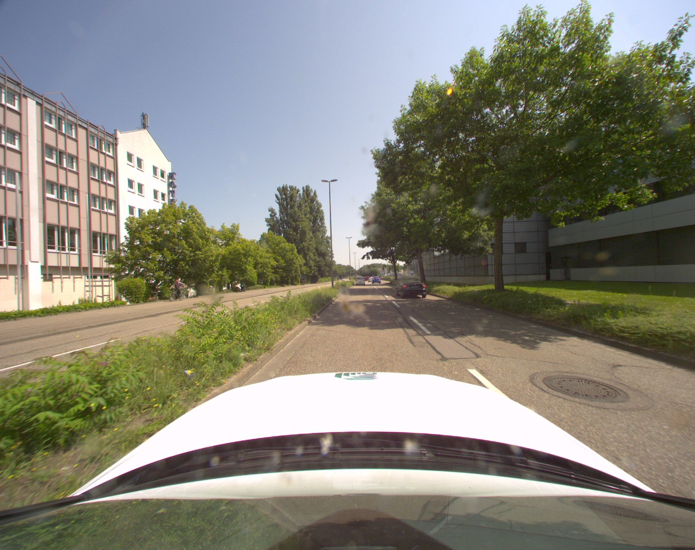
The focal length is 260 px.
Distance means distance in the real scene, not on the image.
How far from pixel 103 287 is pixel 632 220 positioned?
148 ft

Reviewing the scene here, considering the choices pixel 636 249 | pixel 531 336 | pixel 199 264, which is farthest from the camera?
pixel 199 264

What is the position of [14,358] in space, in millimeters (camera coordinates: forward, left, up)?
(6282, 8159, -2031)

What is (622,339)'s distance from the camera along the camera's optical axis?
18.0 ft

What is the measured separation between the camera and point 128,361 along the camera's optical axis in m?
2.54

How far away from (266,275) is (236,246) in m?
10.6

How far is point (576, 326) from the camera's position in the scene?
6721 millimetres

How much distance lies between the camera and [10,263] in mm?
18591

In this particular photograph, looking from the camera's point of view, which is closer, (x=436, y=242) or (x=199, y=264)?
(x=436, y=242)

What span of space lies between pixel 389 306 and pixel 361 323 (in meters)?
5.31

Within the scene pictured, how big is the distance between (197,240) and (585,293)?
92.2 feet

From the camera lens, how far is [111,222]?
26.2 m

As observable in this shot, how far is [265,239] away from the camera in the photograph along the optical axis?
50.3 m

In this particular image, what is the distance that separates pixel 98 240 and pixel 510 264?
4113cm

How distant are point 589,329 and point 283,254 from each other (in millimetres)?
48195

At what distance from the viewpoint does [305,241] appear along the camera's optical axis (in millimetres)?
71892

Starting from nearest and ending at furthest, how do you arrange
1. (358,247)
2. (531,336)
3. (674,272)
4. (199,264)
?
(531,336)
(674,272)
(199,264)
(358,247)

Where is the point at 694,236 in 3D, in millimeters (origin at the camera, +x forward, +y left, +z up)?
(15129, -19926, 2128)

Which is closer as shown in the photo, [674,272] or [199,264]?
[674,272]

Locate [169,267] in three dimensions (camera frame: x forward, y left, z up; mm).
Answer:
(22262, 15692, 492)

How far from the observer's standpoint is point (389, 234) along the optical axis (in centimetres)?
2884

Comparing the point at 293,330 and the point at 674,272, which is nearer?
the point at 293,330

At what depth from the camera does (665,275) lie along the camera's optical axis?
53.7 feet
